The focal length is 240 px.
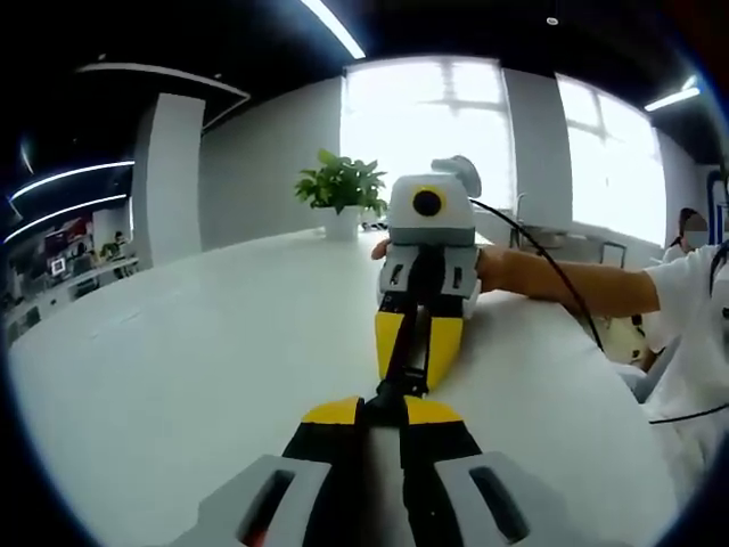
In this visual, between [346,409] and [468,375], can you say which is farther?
[468,375]

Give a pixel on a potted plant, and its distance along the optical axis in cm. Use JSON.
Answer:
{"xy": [340, 188], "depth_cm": 85.2}

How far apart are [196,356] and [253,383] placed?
0.074 m

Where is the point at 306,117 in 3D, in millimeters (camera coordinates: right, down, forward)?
(-713, -1758, 2016)

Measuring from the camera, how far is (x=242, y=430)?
96 millimetres

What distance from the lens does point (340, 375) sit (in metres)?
0.149

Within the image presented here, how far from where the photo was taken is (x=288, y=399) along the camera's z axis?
12.5 centimetres

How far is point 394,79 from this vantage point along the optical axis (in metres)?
1.801

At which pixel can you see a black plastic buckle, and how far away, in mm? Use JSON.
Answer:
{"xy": [394, 391], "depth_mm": 121}

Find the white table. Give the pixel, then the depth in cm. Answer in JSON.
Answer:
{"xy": [182, 342], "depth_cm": 17.3}

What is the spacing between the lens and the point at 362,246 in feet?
2.288

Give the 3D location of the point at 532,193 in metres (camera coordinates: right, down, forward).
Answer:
(1.453, -0.854, 1.765)

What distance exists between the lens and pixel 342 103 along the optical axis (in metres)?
1.919

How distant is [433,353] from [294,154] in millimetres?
2603

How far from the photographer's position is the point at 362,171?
86.9 centimetres

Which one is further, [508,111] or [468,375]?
[508,111]

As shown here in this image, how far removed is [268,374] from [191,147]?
9.560 feet

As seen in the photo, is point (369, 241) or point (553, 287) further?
point (369, 241)

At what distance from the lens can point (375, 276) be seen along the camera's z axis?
0.386 m

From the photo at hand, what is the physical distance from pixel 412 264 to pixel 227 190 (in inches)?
122.15
